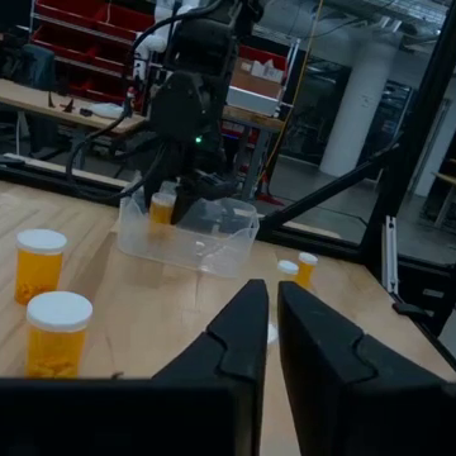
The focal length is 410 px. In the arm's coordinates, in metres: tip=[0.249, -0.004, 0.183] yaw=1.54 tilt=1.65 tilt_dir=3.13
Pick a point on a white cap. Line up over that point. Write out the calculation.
White cap: at (61, 309)
Where the gripper would land: below the picture
Gap right in the picture ≈ -0.112 m
Gap up in the picture ≈ 0.167 m
Picture right, in the arm's axes = (cos(yaw), sin(yaw)) = (cos(1.54), sin(1.54)) = (0.031, 1.000)
Picture up, in the arm's axes = (-sin(yaw), cos(yaw)) = (-1.000, 0.031)
Move = gap right · picture right + gap up · picture up = -0.112 · (0.031, 1.000) + 0.167 · (-1.000, 0.031) = (-0.170, -0.107) m
Target = tip + move = (0.249, -0.004) + (-0.170, -0.107) = (0.079, -0.111) m
Distance to move = √((-0.170)² + (-0.107)²) = 0.201 m
Already lined up (within 0.02 m)? 0.201 ≥ 0.02, so no
